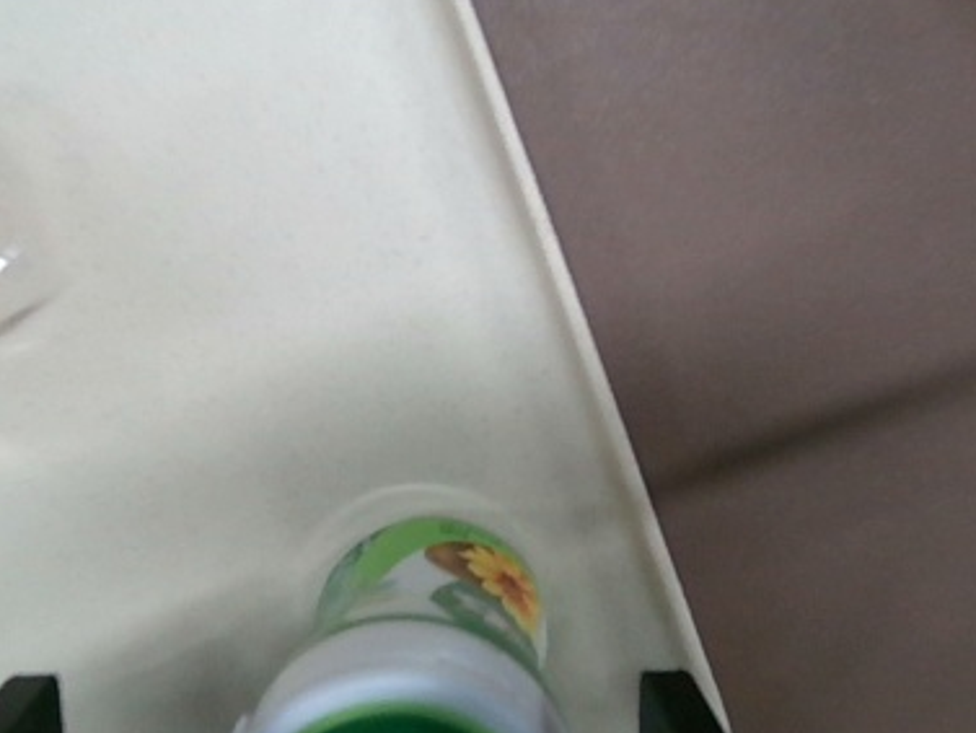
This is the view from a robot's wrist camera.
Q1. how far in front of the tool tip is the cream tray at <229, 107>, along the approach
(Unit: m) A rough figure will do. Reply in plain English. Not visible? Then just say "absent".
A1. Around 0.07 m forward.

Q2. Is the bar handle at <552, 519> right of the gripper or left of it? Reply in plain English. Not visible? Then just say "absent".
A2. absent

